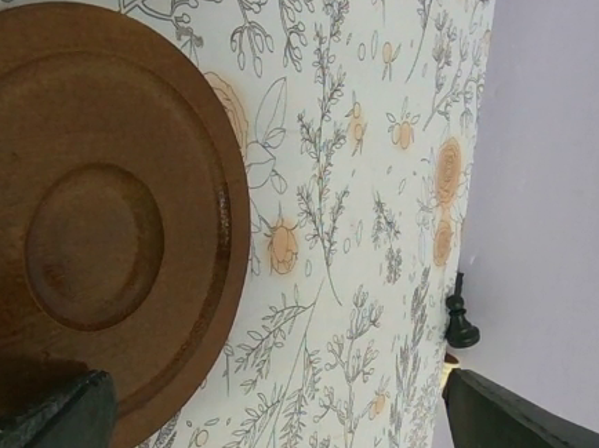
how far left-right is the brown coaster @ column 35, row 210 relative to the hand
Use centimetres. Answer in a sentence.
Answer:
It comes to 5.3 cm left.
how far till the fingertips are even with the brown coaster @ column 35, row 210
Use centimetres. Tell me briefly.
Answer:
Something like 1.7 cm.
